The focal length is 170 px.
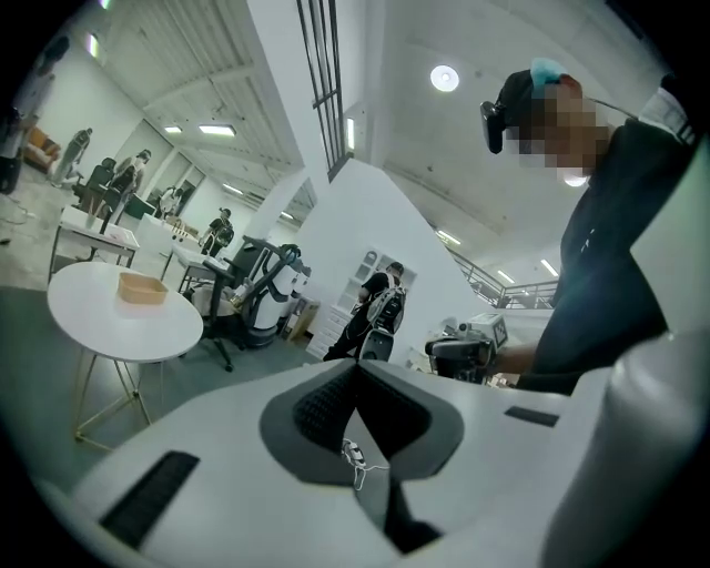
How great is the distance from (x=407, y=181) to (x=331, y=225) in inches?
172.22

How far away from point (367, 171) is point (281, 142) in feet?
5.919

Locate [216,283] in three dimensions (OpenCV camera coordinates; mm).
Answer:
(-888, 21, 915)

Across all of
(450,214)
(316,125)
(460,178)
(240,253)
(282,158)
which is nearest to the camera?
(240,253)

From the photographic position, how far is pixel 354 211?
9.909 ft

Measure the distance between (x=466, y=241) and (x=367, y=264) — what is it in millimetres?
6367

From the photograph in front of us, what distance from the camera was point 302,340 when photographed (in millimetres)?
2488

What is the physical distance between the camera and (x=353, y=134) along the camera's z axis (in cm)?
430.7

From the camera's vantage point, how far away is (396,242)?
291.6 centimetres

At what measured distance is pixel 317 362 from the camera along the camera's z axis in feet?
6.767

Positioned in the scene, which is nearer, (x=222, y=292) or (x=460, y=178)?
(x=222, y=292)

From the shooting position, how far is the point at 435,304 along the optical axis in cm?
279.7

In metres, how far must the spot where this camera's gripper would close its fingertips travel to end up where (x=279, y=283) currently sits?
1.676

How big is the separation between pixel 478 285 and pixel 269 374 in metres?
5.786

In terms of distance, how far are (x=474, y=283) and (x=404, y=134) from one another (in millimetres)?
4907

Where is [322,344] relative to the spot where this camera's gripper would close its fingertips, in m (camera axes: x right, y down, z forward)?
(-0.447, 0.838, 2.112)

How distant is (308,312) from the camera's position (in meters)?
2.410

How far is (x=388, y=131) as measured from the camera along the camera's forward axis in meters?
3.958

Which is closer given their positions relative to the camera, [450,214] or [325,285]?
[325,285]

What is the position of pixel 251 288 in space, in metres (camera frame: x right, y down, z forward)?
(-0.786, 0.067, 1.171)

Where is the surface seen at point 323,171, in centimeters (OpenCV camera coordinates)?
(-54.7, -195.3, 268.1)

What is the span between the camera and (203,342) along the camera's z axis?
1133 millimetres

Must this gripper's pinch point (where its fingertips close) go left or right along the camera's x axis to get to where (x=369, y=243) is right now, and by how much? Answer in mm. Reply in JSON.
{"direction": "right", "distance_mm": 272}

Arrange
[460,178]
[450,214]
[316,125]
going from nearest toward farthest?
[316,125] → [460,178] → [450,214]

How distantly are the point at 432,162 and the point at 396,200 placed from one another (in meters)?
2.770

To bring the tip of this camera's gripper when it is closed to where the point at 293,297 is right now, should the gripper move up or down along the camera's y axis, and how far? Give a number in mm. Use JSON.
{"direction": "down", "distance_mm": 200}

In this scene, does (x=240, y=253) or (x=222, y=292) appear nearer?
(x=222, y=292)
